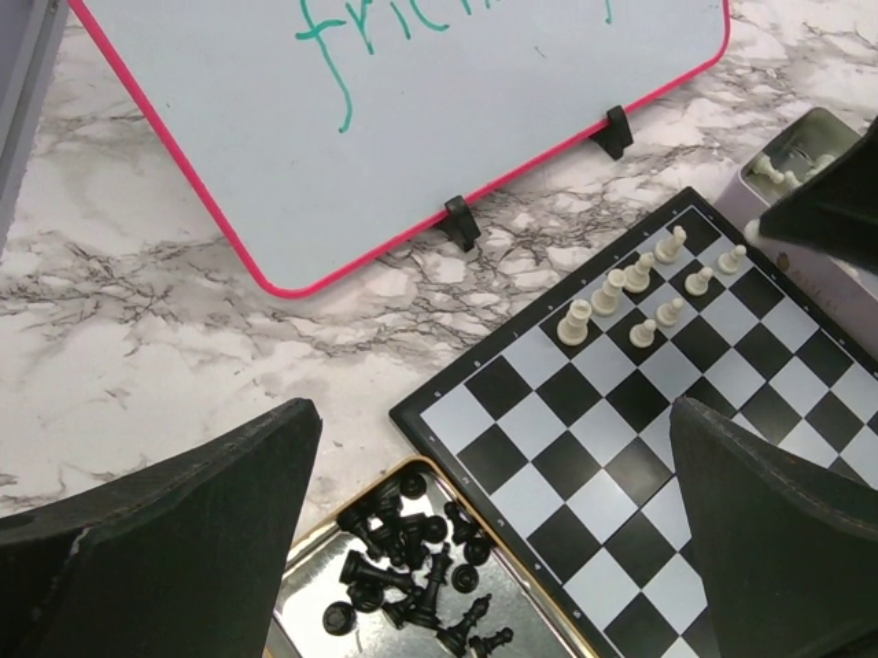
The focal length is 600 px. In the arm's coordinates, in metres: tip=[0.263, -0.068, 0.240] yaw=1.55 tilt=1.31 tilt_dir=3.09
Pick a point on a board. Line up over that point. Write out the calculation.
Board: at (538, 418)
Going straight down, the gripper lands at: (462, 525)
Gap right in the picture ≈ 0.044 m
Gap up in the picture ≈ 0.064 m
Picture right, in the arm's axes = (cos(yaw), sin(yaw)) = (cos(1.55), sin(1.55)) = (0.021, 1.000)
Picture up, in the arm's axes = (-sin(yaw), cos(yaw)) = (-1.000, 0.021)
Move = gap right · picture right + gap up · picture up = 0.044 · (0.021, 1.000) + 0.064 · (-1.000, 0.021) = (-0.063, 0.045) m
New position = tip + move = (0.263, -0.068) + (-0.063, 0.045) = (0.200, -0.023) m
Distance to move = √((-0.063)² + 0.045²) = 0.077 m
Already lined up (within 0.02 m)? 0.077 ≥ 0.02, so no
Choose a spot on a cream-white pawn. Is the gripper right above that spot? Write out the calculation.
Cream-white pawn: at (574, 322)
Going straight down, the gripper lands at: (462, 525)
Gap right in the picture ≈ 0.062 m
Gap up in the picture ≈ 0.114 m
Picture right, in the arm's axes = (cos(yaw), sin(yaw)) = (cos(1.55), sin(1.55)) = (0.021, 1.000)
Picture up, in the arm's axes = (-sin(yaw), cos(yaw)) = (-1.000, 0.021)
Move = gap right · picture right + gap up · picture up = 0.062 · (0.021, 1.000) + 0.114 · (-1.000, 0.021) = (-0.113, 0.064) m
New position = tip + move = (0.263, -0.068) + (-0.113, 0.064) = (0.150, -0.004) m
Distance to move = √((-0.113)² + 0.064²) = 0.130 m
Lined up (within 0.02 m)? 0.130 ≥ 0.02, so no
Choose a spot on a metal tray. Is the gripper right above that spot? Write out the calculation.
Metal tray: at (526, 610)
Going straight down, the gripper lands at: (462, 525)
Gap right in the picture ≈ 0.038 m
Gap up in the picture ≈ -0.045 m
Picture right, in the arm's axes = (cos(yaw), sin(yaw)) = (cos(1.55), sin(1.55)) = (0.021, 1.000)
Picture up, in the arm's axes = (-sin(yaw), cos(yaw)) = (-1.000, 0.021)
Move = gap right · picture right + gap up · picture up = 0.038 · (0.021, 1.000) + (-0.045) · (-1.000, 0.021) = (0.046, 0.037) m
New position = tip + move = (0.263, -0.068) + (0.046, 0.037) = (0.309, -0.031) m
Distance to move = √(0.046² + 0.037²) = 0.059 m
Lined up (within 0.02 m)? 0.059 ≥ 0.02, so no
